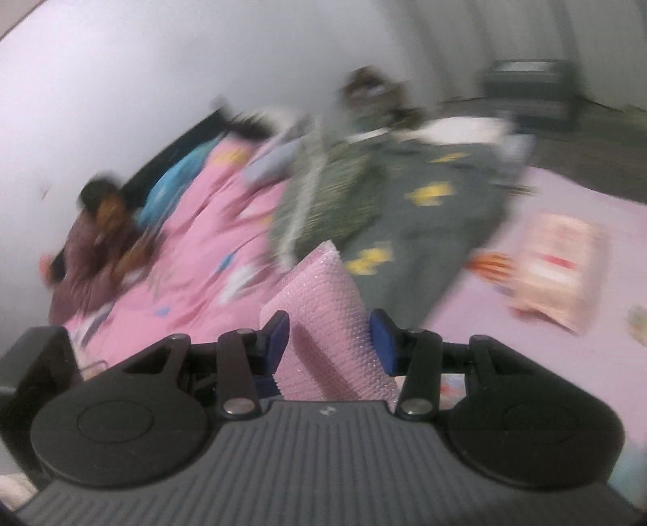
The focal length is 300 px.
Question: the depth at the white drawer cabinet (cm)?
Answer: not visible

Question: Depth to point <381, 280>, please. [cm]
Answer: 46.8 cm

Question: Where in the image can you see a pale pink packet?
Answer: <562, 267>

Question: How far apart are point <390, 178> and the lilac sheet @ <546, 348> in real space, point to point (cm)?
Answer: 57.8 cm

